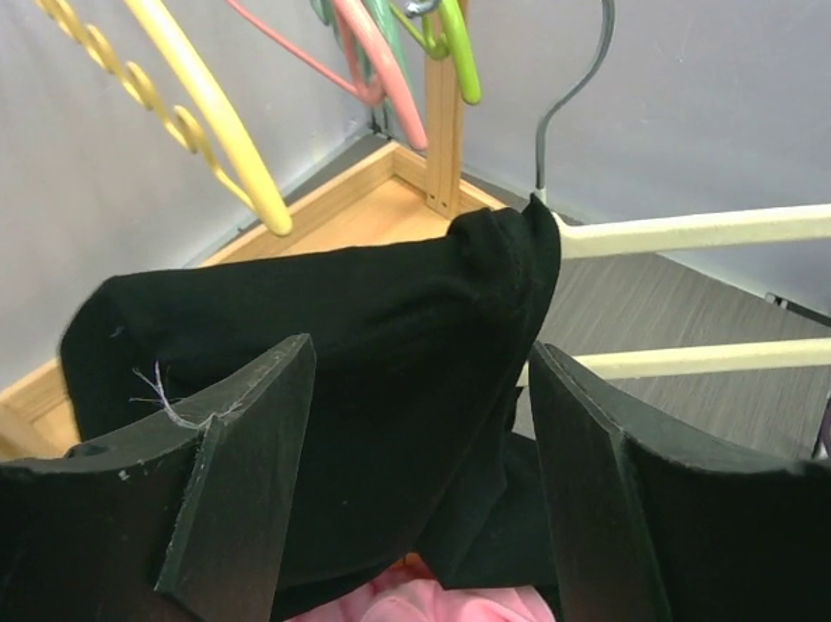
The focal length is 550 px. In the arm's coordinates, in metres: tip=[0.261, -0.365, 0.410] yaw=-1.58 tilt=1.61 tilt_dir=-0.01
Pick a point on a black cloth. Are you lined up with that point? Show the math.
Black cloth: pixel (422, 328)
Going straight down, the gripper lands at: (431, 480)
Gap right in the image: about 0.000 m
Gap up in the image: about 0.017 m
Image right, in the arm's axes = (cos(yaw), sin(yaw)) = (cos(-1.58), sin(-1.58)) = (-0.009, -1.000)
Image up, in the arm's axes = (-sin(yaw), cos(yaw)) = (1.000, -0.009)
Move = gap right * image right + gap up * image up = 0.000 * (-0.009, -1.000) + 0.017 * (1.000, -0.009) = (0.017, 0.000) m
Goal = tip + move = (0.261, -0.365) + (0.017, 0.000) = (0.278, -0.365) m
Distance to move = sqrt(0.017^2 + 0.000^2) = 0.017 m
Lined up (within 0.02 m)? 0.017 < 0.02, so yes
